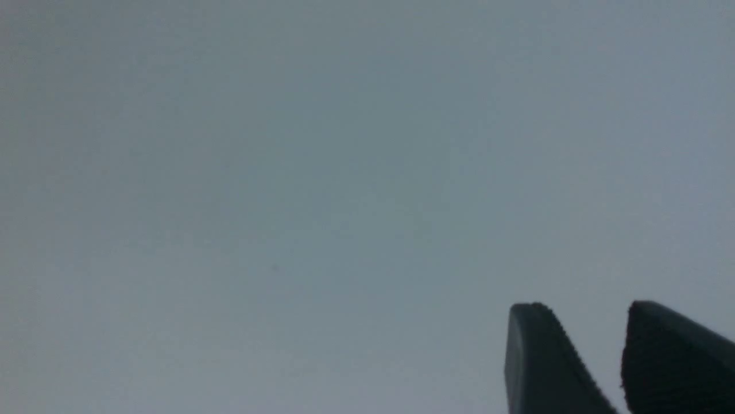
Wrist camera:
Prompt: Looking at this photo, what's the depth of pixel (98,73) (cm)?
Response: 39.1

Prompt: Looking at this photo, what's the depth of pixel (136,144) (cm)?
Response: 39.4

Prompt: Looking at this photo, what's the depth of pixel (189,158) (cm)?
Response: 39.4

